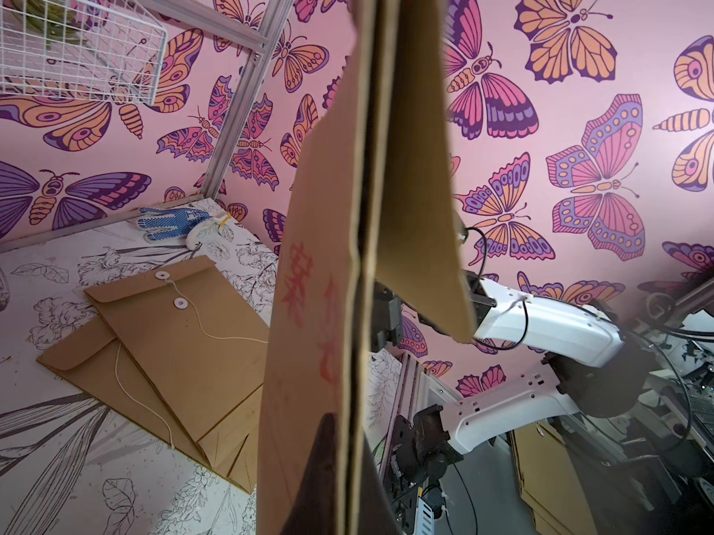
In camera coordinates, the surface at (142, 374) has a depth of 442 mm.
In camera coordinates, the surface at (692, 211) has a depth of 588 mm.
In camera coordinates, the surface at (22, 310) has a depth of 406 mm.
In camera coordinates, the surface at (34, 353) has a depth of 384 mm.
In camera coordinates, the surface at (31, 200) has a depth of 464 mm.
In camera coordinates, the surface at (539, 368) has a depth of 493 mm.
